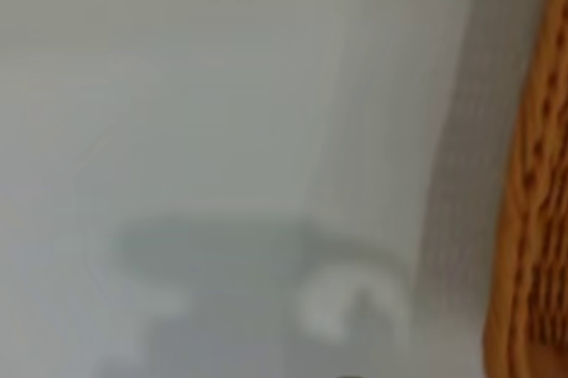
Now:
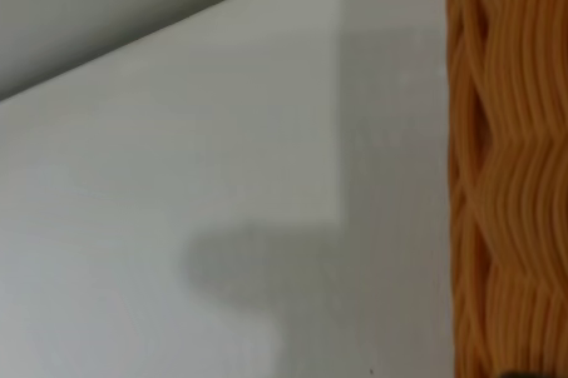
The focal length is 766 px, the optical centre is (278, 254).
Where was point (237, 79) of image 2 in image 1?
out of view
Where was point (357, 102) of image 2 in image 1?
out of view
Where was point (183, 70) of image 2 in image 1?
out of view
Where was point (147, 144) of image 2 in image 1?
out of view
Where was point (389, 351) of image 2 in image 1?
[474, 6]
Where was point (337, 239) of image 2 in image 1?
out of view
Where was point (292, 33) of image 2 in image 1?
out of view
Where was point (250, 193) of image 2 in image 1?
out of view
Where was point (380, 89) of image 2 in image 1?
out of view
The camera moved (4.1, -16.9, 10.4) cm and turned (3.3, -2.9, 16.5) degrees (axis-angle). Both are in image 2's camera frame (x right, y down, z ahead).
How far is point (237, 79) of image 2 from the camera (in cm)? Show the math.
In image 1: out of view, so can't triangulate
Estimated depth: about 31.6 cm
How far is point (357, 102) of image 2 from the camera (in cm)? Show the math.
In image 1: out of view, so can't triangulate
Estimated depth: about 31.2 cm
